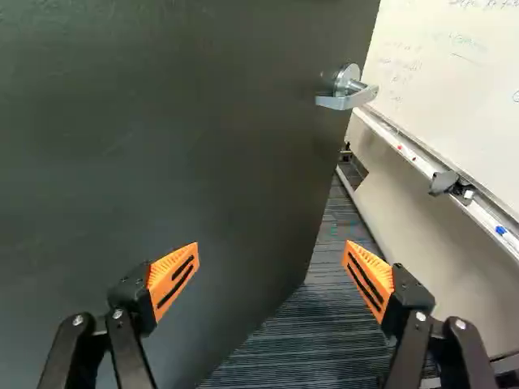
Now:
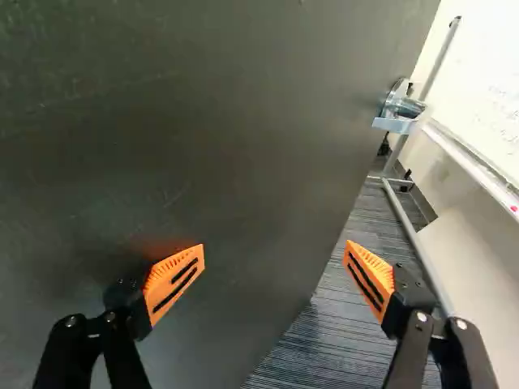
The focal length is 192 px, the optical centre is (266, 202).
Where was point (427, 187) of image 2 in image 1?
[360, 153]
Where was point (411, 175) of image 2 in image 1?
[350, 146]
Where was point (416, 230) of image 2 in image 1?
[354, 189]
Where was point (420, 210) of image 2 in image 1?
[359, 174]
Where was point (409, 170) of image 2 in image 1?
[348, 142]
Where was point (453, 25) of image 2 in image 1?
hidden
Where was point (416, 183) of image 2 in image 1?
[353, 152]
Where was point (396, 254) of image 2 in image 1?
[342, 209]
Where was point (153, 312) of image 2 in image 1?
on the gripper
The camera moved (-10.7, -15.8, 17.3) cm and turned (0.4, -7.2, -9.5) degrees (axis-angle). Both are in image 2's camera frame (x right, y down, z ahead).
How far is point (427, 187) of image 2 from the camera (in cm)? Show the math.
Match in image 1: (360, 153)
Lens distortion: small
Without the rotation = (360, 153) rotated by (-0.4, 7.2, 9.5) degrees = (399, 170)
Parallax in x = 399 − 427 = -28 px
Pixels from centre = 399 − 266 = 133 px
Depth = (focal length × move right − pixels from centre × move ahead) ÷ parallax = (192 × (-10.7) − 133 × 17.3) ÷ (-28) = (-2054.4 − 2300.9) ÷ (-28) = -4355.3 ÷ (-28) = 155.5 cm
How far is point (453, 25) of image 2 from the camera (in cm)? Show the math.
Match in image 1: hidden, so can't triangulate
Estimated depth ≈ 106.4 cm
